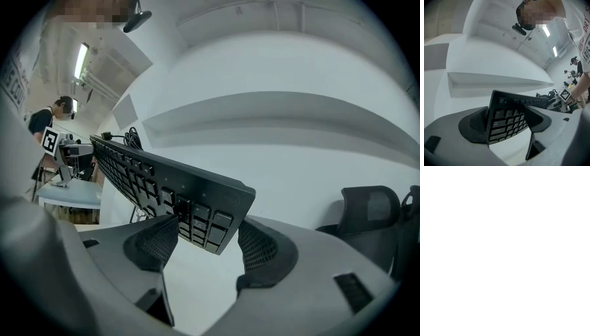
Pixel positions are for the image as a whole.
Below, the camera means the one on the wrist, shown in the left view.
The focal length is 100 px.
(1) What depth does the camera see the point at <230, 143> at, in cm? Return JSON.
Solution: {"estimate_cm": 49.5}
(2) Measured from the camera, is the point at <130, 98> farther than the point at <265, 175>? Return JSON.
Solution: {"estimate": true}
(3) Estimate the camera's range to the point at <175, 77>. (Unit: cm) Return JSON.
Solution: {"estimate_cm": 44.5}
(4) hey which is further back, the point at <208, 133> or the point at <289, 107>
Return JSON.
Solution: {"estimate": "point at <208, 133>"}
